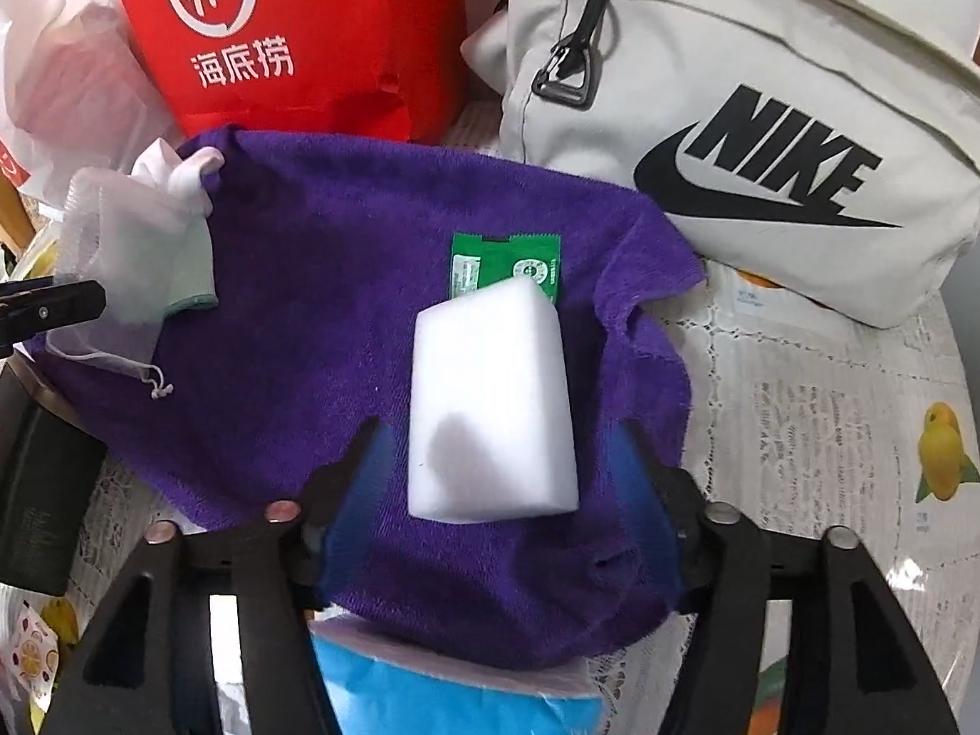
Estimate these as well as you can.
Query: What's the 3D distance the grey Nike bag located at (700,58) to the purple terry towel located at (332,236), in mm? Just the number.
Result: 212
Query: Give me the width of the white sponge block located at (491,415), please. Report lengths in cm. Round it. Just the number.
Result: 5
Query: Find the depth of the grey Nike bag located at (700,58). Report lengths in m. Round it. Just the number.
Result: 0.16
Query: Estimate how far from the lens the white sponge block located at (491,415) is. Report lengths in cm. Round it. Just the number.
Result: 13
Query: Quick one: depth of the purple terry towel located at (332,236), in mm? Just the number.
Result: 236
